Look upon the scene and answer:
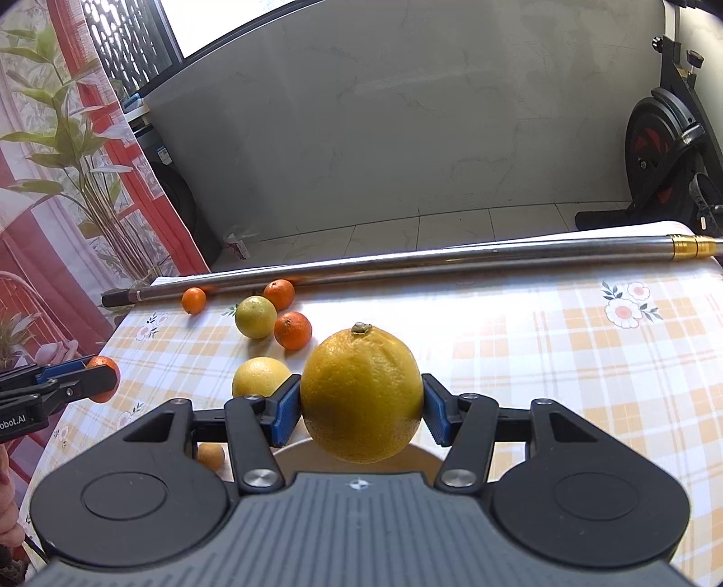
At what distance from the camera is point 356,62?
3.327 ft

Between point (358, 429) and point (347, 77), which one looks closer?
point (358, 429)

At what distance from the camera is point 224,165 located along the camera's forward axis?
1430mm

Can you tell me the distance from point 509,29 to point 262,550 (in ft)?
4.351

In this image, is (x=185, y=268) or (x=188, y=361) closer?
(x=188, y=361)

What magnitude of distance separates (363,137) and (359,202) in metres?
0.299

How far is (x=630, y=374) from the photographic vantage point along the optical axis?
0.655 ft

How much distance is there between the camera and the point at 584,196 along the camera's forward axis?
3.741 feet

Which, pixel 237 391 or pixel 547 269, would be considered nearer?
pixel 237 391

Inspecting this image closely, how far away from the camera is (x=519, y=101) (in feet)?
3.186

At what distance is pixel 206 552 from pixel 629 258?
401 millimetres

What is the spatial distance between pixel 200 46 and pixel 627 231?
5.789 feet

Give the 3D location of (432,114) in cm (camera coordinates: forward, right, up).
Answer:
(110.3, 27.3, 68.0)

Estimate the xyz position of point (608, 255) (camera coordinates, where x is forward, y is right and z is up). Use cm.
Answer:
(28.3, 26.4, 4.5)

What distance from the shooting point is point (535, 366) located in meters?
0.242

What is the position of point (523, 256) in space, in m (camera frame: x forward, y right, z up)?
(0.317, 0.169, 0.043)

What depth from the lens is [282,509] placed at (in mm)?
48

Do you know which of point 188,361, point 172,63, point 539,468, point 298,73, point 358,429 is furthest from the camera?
point 172,63

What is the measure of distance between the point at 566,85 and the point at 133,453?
4.563 ft

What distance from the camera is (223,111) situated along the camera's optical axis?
4.046ft

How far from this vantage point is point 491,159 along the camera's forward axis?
116.5 centimetres

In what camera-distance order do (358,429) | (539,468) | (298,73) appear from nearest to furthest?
(539,468)
(358,429)
(298,73)

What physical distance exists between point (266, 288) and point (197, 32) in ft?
5.179
